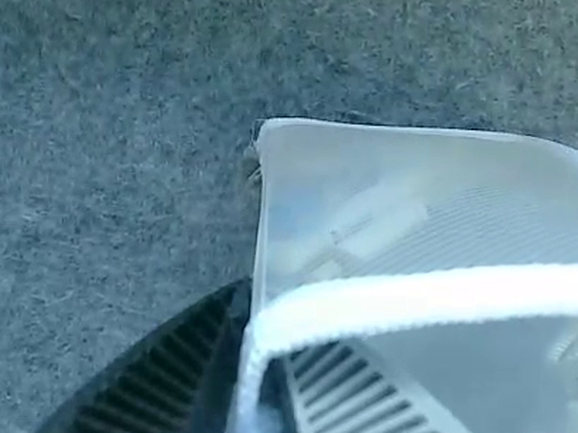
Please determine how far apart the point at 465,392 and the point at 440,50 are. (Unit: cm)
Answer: 15.6 cm.
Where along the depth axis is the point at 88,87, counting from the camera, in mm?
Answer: 296 mm.
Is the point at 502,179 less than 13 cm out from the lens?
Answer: Nope.
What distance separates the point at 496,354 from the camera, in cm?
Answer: 27.6 cm.
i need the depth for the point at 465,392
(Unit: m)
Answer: 0.276 m.
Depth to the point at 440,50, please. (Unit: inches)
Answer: 12.0 in.
